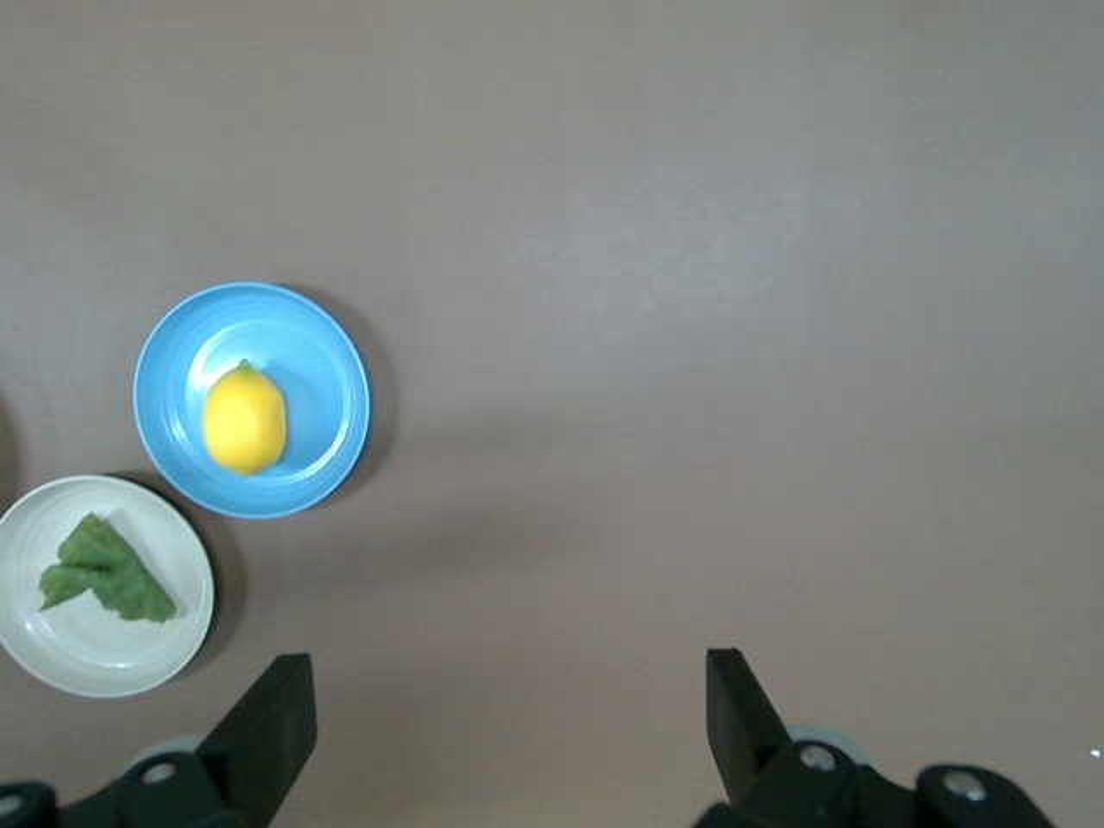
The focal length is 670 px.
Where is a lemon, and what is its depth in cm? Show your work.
Position in the image: (245, 420)
Endpoints: (211, 389), (278, 456)
Apparent size = sqrt((278 - 211)^2 + (456 - 389)^2) = 95 px
Real size: about 7.3 cm
Depth = focal length * real size / apparent size = 670 * 7.3 / 95 = 51.5 cm
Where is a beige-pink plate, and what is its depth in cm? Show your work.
Position in the image: (68, 656)
Endpoints: (107, 476), (107, 697)
Apparent size = 697 - 476 = 221 px
Real size: about 20.1 cm
Depth = focal length * real size / apparent size = 670 * 20.1 / 221 = 60.9 cm
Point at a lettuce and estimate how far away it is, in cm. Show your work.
Position in the image: (109, 575)
Endpoints: (105, 610), (117, 529)
Apparent size = sqrt((117 - 105)^2 + (610 - 529)^2) = 82 px
Real size: about 7.4 cm
Depth = focal length * real size / apparent size = 670 * 7.4 / 82 = 60.5 cm
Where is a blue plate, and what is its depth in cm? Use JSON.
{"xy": [319, 345], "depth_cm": 56.5}
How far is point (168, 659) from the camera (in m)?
0.592
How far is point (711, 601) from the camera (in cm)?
60.0
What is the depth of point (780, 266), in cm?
56.4
